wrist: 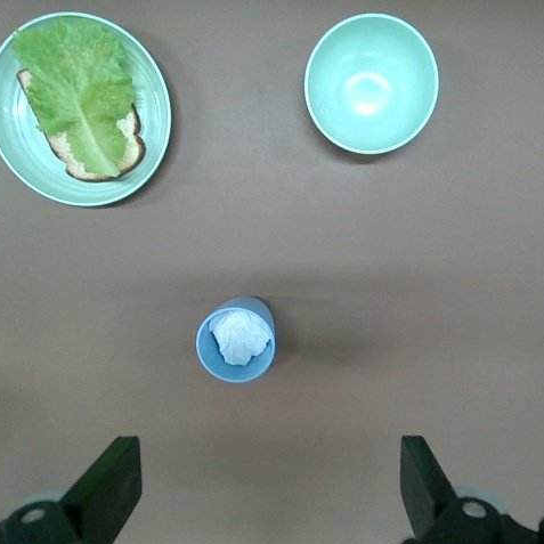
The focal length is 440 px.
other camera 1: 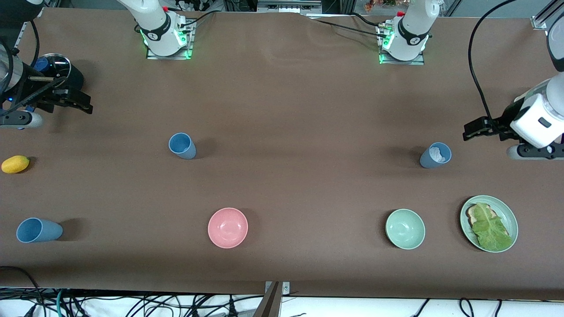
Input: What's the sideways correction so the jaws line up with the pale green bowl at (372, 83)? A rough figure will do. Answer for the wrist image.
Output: 3 inches to the right
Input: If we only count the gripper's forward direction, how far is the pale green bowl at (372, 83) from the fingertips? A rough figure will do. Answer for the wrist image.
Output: 13 inches
